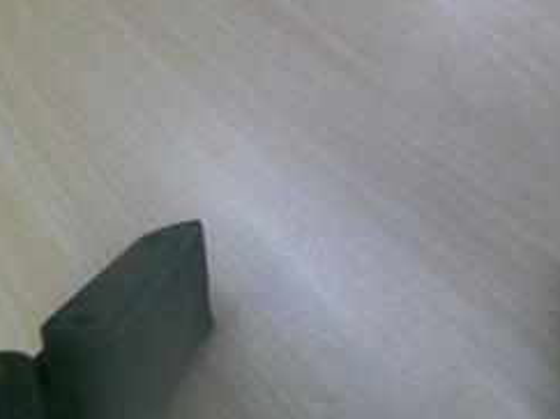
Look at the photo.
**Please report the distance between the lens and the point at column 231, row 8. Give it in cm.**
Approx. 15.6 centimeters

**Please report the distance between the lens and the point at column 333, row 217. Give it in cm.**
Approx. 11.5 centimeters

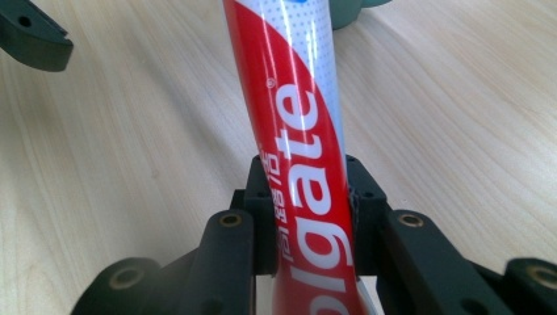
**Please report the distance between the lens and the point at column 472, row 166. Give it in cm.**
Approx. 19.6 centimeters

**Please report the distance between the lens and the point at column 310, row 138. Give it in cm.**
Approx. 7.3 centimeters

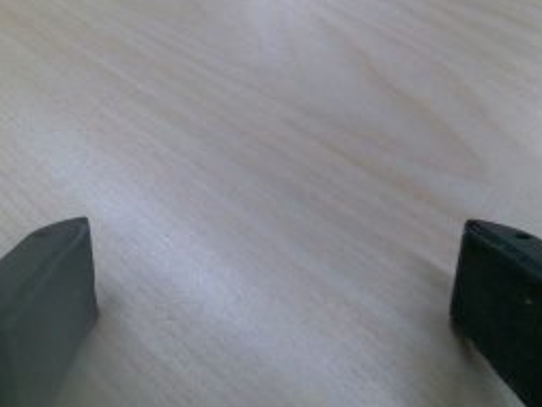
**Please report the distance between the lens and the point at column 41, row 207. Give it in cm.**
Approx. 11.3 centimeters

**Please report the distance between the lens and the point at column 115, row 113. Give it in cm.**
Approx. 13.0 centimeters

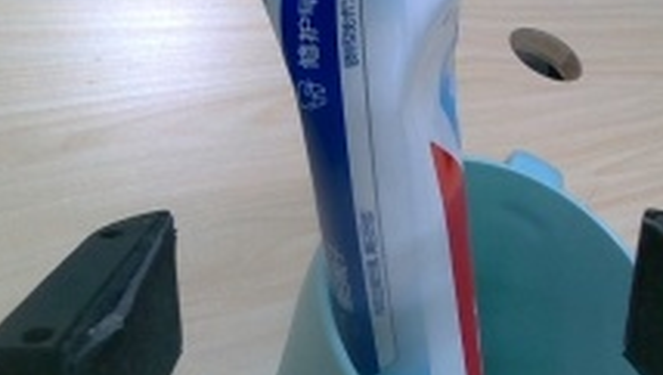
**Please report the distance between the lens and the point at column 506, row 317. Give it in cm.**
Approx. 19.9 centimeters

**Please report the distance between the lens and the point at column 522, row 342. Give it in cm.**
Approx. 19.6 centimeters

